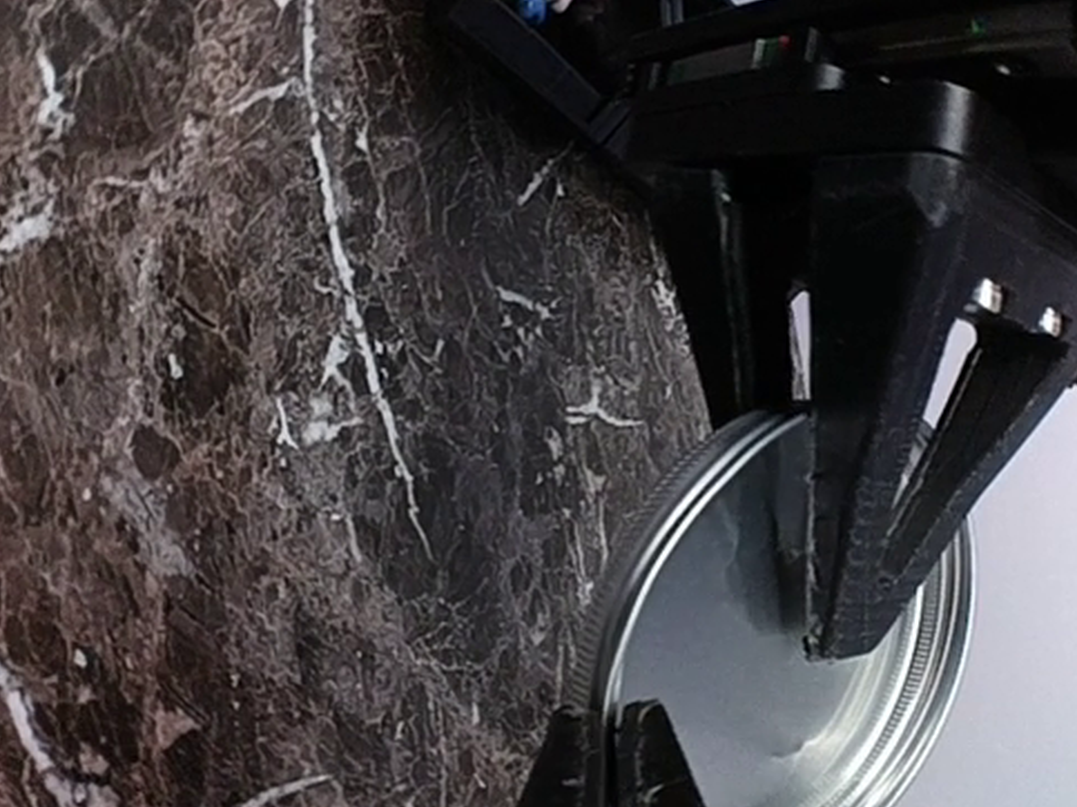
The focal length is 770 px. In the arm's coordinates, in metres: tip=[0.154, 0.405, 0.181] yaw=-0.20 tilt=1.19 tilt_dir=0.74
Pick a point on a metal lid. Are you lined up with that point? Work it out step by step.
Metal lid: at (801, 747)
Where the gripper would land, going straight down: (129, 652)
Error right in the image ≈ 0.053 m
Error up in the image ≈ -0.009 m
Image right, in the arm's axes = (cos(yaw), sin(yaw)) = (cos(-0.20), sin(-0.20)) = (0.980, -0.199)
Image up, in the arm's axes = (-sin(yaw), cos(yaw)) = (0.199, 0.980)
Move = error right * image right + error up * image up = 0.053 * (0.980, -0.199) + (-0.009) * (0.199, 0.980) = (0.050, -0.019) m
Target = tip + move = (0.154, 0.405) + (0.050, -0.019) = (0.204, 0.386) m
Length of the move = sqrt(0.050^2 + (-0.019)^2) = 0.053 m
Lined up (within 0.02 m)? 0.053 >= 0.02, so no
